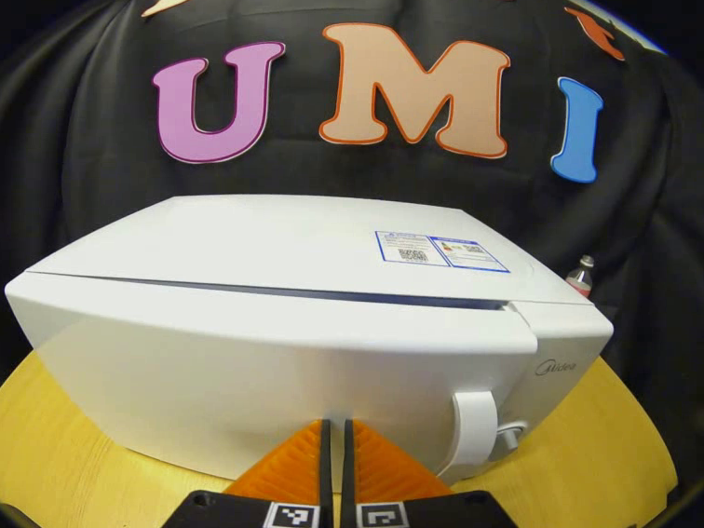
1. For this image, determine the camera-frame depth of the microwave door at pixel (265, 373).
About 11.1 cm
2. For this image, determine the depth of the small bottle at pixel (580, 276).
About 45.4 cm
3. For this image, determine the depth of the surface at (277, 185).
About 53.1 cm
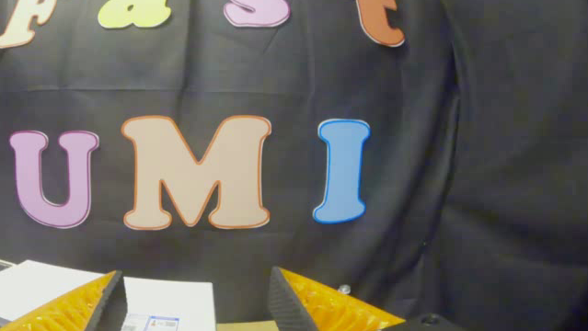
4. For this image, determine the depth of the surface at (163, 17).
About 65.6 cm
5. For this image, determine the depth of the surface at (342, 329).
About 9.5 cm
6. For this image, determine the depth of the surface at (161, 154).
About 65.5 cm
